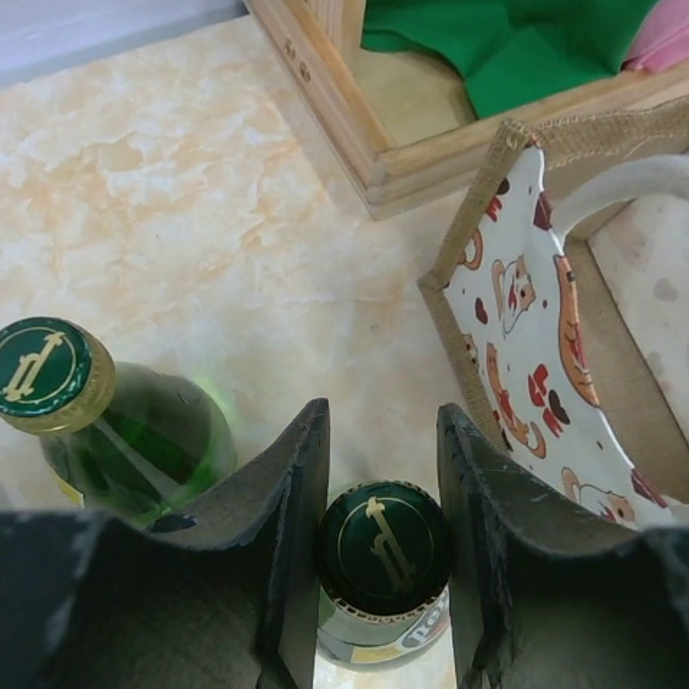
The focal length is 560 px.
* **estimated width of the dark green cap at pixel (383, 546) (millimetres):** 26
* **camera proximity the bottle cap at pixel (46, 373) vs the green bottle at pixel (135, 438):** bottle cap
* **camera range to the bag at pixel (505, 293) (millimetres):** 266
